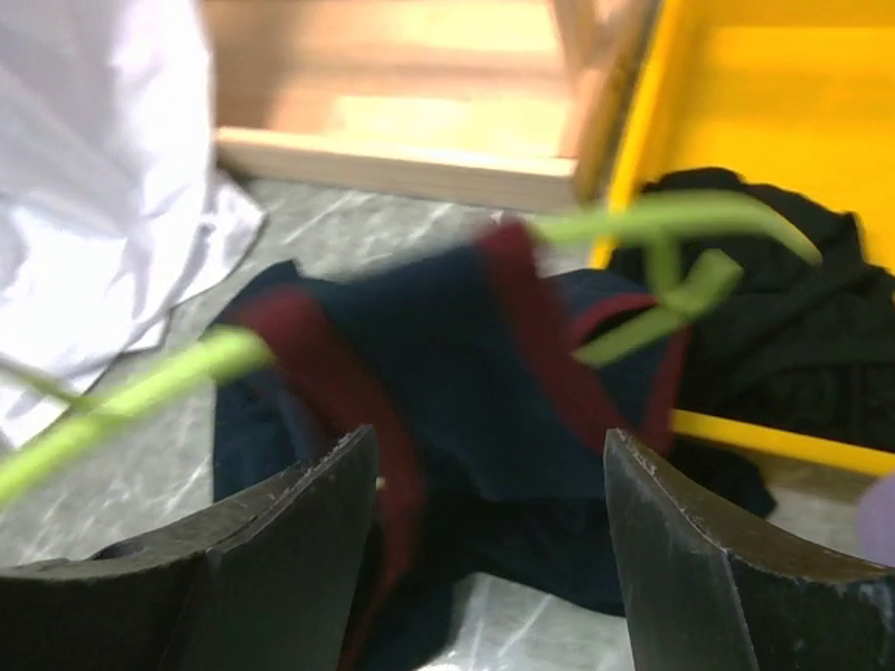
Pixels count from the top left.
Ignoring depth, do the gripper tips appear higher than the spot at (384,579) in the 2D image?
yep
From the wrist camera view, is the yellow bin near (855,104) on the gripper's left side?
nope
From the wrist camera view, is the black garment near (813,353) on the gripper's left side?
nope
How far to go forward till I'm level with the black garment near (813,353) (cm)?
14.9 centimetres
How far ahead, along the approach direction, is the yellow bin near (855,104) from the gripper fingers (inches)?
13.9 inches
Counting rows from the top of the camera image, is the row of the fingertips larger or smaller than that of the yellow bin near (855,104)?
larger
